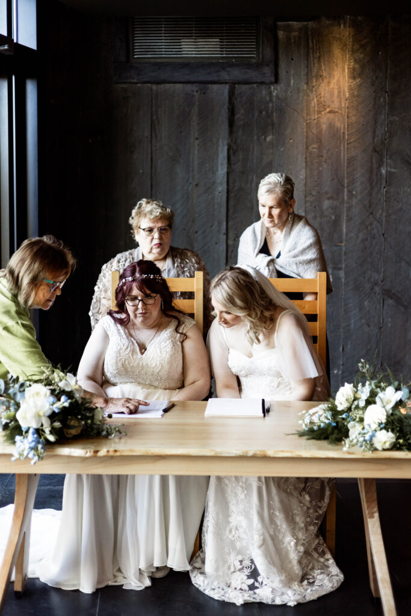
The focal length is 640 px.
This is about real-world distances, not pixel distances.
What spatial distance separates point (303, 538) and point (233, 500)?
0.30 meters

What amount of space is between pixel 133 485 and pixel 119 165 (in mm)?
2948

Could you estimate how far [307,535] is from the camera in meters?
2.41

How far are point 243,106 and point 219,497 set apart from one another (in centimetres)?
322

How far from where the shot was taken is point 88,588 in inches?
92.5

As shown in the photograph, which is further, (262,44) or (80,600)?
(262,44)

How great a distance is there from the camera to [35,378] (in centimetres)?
208

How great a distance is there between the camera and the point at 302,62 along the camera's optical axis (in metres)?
4.70

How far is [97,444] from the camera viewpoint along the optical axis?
74.8 inches

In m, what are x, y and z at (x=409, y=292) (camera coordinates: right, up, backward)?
(1.54, 0.12, -4.81)

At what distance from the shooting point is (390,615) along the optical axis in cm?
200

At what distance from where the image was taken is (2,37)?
12.1 ft

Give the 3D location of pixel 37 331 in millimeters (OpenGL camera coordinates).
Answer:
(-1127, -156, -4266)

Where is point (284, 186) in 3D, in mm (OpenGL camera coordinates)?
(425, 652, -3400)

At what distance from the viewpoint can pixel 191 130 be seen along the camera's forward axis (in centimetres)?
477

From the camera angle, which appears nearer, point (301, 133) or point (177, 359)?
point (177, 359)

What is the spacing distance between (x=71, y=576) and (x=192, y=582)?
0.46 meters

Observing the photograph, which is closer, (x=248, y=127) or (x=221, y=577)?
(x=221, y=577)

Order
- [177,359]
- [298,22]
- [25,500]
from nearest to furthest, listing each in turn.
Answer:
[25,500]
[177,359]
[298,22]

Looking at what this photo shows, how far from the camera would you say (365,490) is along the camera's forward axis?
7.07 feet

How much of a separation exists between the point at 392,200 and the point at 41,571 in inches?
142

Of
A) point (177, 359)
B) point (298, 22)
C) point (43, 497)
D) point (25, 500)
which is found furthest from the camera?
point (298, 22)

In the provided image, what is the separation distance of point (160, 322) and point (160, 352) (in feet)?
0.50
